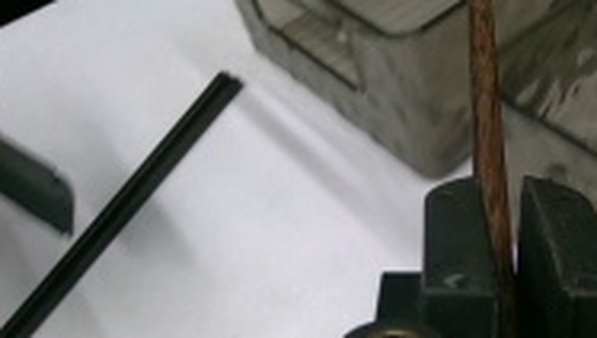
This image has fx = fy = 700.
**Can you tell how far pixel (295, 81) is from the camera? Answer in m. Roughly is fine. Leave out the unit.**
0.36

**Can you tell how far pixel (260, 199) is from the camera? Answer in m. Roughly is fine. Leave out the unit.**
0.31

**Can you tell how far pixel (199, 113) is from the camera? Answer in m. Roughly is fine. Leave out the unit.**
0.35

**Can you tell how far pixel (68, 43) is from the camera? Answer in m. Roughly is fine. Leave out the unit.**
0.44

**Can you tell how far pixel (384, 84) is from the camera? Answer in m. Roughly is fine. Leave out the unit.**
0.26

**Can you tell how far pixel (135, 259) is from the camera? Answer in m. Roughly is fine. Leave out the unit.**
0.31

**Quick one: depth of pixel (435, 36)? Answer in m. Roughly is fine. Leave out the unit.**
0.24

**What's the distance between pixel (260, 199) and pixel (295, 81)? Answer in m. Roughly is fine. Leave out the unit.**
0.08

